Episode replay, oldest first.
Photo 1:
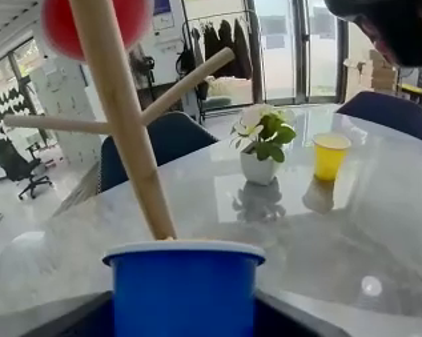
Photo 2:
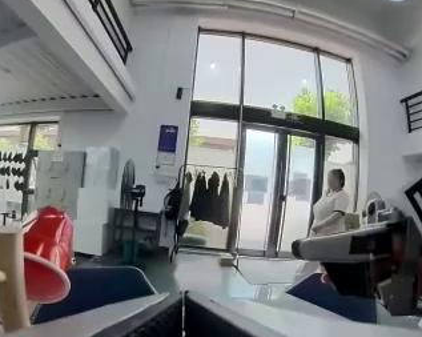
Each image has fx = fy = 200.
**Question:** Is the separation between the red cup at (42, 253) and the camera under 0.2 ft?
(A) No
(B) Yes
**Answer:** A

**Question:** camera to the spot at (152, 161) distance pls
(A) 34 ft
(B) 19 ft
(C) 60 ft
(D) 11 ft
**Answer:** D

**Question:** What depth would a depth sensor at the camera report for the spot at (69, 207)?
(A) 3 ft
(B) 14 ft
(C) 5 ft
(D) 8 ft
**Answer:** D

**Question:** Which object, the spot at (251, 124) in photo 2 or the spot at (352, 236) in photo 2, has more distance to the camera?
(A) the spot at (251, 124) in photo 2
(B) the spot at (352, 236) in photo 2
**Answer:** A

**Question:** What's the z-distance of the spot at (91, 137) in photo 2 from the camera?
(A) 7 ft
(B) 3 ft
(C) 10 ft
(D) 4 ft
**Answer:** C

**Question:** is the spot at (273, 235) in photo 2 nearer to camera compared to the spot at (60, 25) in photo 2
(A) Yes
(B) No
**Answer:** B

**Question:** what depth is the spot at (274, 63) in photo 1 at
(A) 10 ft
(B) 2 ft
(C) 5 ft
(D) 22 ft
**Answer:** A

